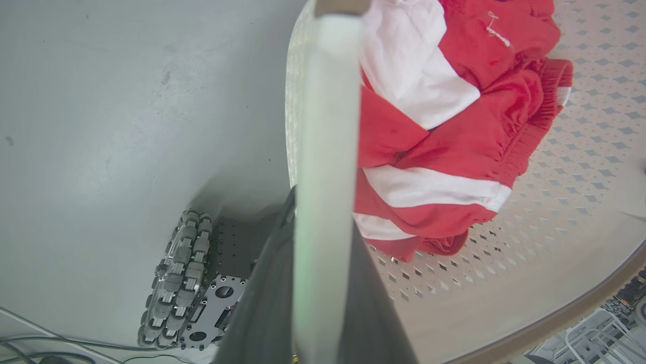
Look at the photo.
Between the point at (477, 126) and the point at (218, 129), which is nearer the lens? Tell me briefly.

The point at (477, 126), I think.

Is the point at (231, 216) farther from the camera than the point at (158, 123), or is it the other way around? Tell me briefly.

The point at (231, 216) is deeper.

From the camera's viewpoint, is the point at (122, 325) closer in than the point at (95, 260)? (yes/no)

No

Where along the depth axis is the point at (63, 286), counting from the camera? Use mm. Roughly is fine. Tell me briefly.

Close to 420 mm.

